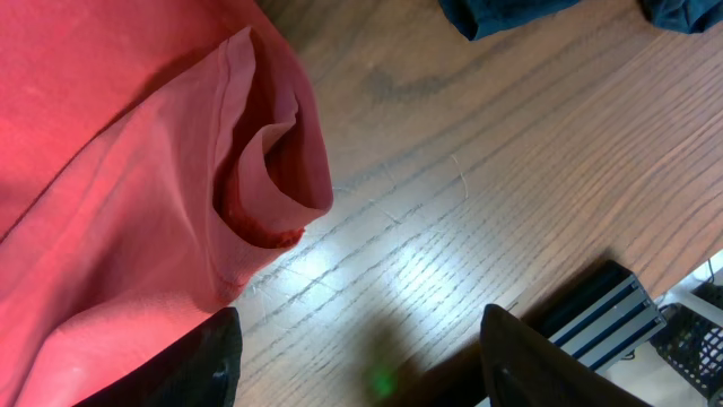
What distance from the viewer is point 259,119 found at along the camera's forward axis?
18.3cm

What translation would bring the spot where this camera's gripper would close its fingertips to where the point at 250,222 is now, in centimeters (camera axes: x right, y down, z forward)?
(-5.2, -2.5, 8.4)

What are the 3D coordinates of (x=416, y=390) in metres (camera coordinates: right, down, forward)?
(0.043, 0.140, 0.270)

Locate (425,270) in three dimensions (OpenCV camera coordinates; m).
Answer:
(0.044, 0.045, 0.239)

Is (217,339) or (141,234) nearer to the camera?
(217,339)

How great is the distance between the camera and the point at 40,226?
192mm

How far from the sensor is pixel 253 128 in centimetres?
18.3

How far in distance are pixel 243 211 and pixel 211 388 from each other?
0.348 ft

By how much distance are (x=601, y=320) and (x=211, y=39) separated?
0.296 m

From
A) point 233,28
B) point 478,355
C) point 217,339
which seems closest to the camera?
point 217,339

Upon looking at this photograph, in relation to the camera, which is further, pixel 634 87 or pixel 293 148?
pixel 634 87

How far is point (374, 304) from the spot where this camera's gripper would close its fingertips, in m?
0.151

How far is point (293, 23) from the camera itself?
183 millimetres

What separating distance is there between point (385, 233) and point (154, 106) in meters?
0.143

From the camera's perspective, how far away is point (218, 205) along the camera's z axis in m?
0.184

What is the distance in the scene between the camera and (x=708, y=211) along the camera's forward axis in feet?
0.841

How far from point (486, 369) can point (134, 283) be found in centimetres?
19.1

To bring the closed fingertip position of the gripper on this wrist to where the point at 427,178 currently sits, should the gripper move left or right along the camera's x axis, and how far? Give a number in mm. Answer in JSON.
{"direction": "right", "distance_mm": 42}

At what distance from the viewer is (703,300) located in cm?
122.5

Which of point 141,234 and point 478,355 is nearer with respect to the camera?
point 141,234

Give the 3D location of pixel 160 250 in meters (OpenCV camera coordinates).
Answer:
(-0.108, 0.026, 0.199)

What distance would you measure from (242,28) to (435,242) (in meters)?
0.162

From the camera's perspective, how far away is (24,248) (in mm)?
195

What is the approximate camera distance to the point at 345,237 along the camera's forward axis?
224mm

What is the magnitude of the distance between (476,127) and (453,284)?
104mm

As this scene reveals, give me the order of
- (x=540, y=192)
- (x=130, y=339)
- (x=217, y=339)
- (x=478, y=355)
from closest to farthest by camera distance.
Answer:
(x=217, y=339) → (x=130, y=339) → (x=540, y=192) → (x=478, y=355)

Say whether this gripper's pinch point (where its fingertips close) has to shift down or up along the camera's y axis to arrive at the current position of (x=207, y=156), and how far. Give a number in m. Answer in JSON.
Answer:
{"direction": "up", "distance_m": 0.057}
